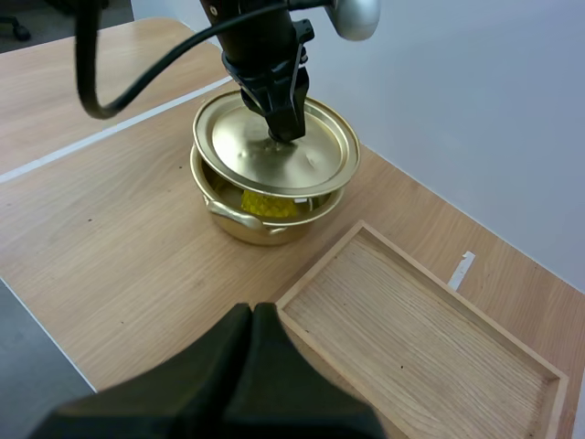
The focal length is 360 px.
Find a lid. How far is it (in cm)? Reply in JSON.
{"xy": [313, 165], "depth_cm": 35.3}
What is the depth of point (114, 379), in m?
0.291
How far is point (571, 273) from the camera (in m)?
0.446
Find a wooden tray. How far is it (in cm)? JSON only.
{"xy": [378, 325], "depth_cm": 35.9}
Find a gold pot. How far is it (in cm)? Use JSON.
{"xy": [283, 229], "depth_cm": 34.2}
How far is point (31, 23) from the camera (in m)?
1.894
